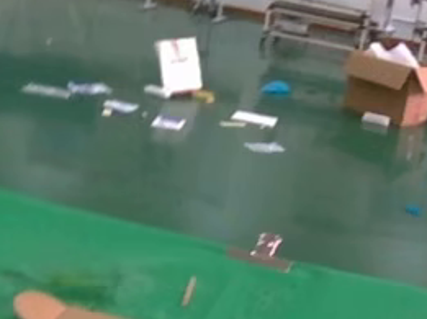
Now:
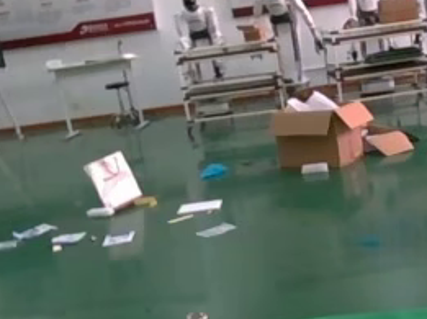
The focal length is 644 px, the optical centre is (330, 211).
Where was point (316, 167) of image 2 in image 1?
[378, 119]
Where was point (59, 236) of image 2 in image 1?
[112, 101]
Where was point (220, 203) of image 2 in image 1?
[274, 122]
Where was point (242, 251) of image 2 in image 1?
[283, 176]
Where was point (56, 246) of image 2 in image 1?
[107, 110]
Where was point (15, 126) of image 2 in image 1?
out of view
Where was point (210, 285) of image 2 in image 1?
[242, 198]
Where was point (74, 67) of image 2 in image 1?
out of view
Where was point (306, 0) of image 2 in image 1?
out of view
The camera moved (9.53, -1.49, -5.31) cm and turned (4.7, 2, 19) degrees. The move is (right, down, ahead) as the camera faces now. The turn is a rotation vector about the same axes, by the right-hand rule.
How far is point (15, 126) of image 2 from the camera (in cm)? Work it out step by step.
In image 1: out of view, so can't triangulate
Depth ≈ 673.4 cm
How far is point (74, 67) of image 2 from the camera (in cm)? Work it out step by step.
In image 1: out of view, so can't triangulate
Depth ≈ 667.8 cm
